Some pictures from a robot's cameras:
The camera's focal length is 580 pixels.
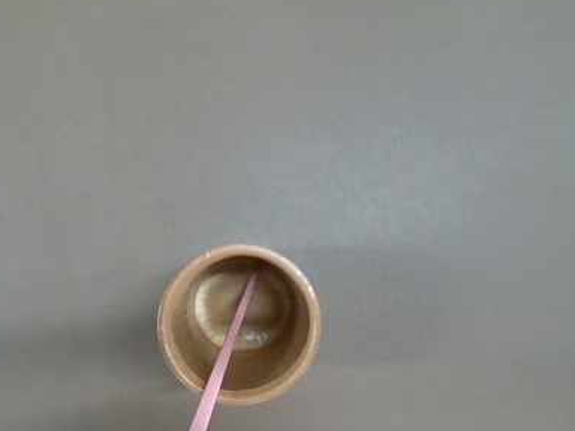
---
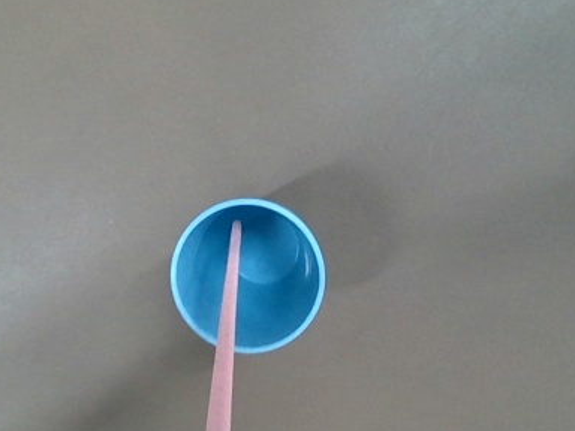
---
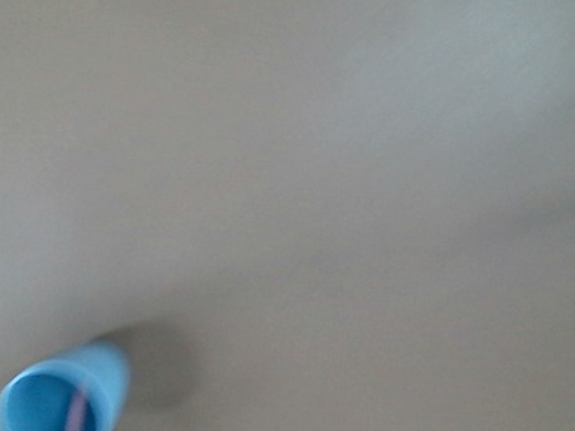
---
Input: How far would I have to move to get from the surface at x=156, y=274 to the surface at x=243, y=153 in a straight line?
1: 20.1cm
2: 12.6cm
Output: 2
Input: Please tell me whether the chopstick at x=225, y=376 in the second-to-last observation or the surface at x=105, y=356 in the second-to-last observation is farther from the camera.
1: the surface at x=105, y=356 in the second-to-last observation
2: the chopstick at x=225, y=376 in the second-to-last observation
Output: 1
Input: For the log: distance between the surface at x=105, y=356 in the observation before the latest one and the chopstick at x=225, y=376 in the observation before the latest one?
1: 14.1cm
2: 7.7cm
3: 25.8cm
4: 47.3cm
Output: 3
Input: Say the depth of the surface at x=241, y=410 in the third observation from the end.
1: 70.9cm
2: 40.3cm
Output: 2
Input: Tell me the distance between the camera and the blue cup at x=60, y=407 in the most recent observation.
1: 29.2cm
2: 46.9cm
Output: 2
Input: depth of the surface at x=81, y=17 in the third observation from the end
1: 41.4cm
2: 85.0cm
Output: 1
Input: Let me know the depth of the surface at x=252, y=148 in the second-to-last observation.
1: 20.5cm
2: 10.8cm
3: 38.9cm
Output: 3
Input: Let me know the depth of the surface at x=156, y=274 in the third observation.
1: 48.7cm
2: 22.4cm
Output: 1
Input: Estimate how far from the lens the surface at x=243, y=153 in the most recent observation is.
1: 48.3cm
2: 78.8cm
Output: 1
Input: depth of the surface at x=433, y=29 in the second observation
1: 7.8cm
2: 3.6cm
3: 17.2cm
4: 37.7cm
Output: 4
